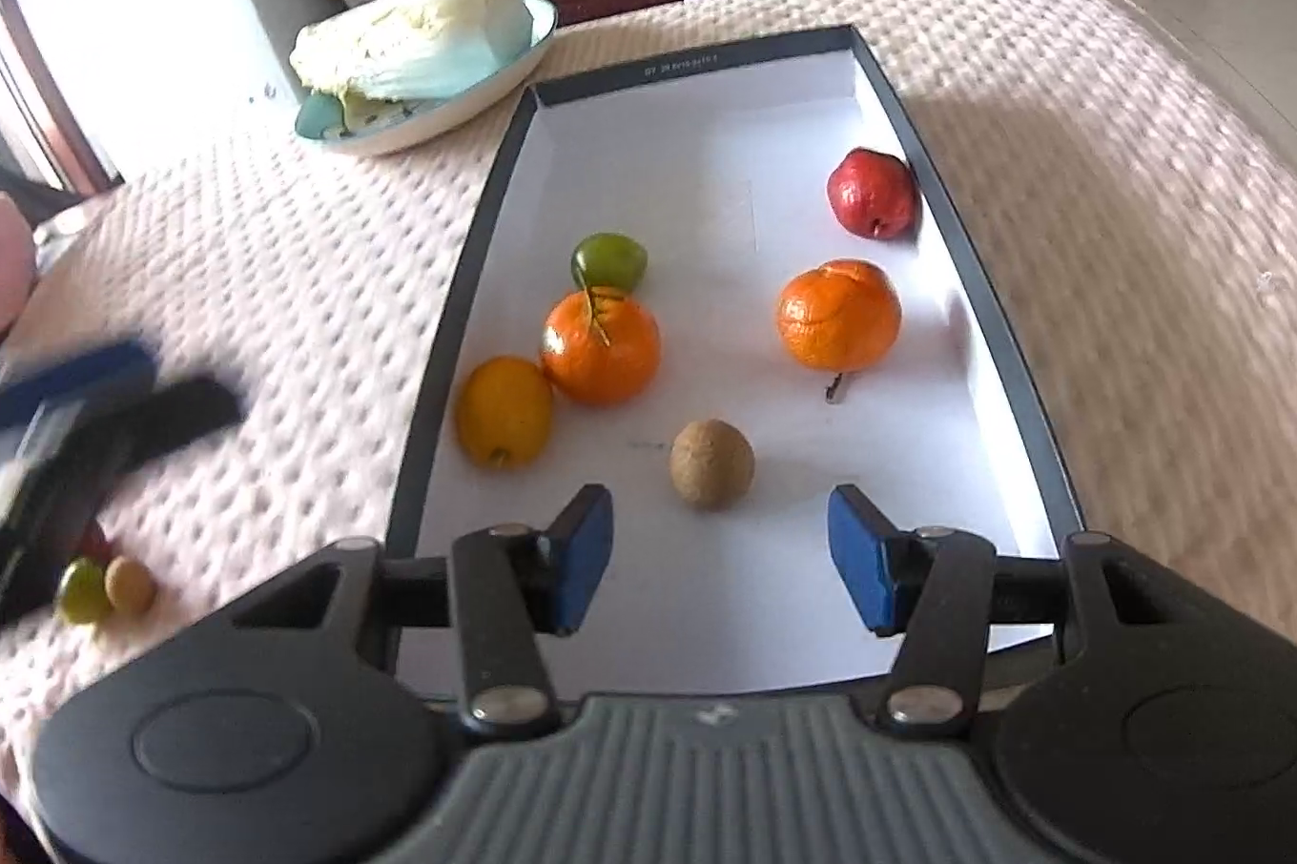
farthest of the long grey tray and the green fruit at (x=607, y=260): the green fruit
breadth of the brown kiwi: 2.4 cm
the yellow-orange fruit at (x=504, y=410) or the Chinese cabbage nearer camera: the yellow-orange fruit
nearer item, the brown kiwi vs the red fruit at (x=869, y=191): the brown kiwi
